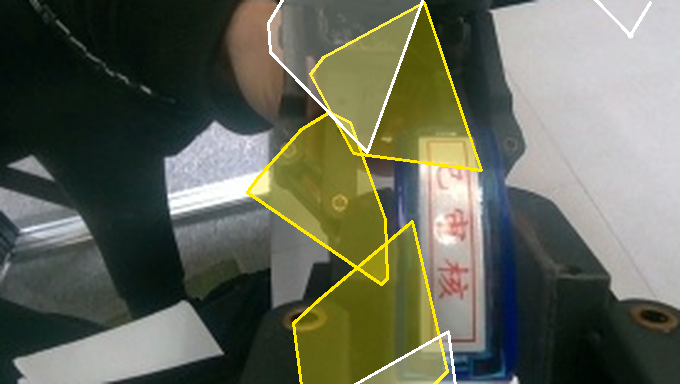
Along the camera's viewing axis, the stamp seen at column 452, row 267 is 0.09 m out.
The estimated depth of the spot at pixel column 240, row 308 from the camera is 0.40 m.
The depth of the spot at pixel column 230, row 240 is 1.34 m.
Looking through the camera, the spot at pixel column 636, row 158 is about 0.33 m away.
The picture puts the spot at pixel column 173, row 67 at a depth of 0.26 m.
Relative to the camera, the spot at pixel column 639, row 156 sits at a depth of 0.33 m.
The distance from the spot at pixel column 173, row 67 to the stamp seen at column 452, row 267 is 0.21 m.
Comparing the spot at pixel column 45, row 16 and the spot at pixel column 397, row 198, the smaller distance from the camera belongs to the spot at pixel column 397, row 198.
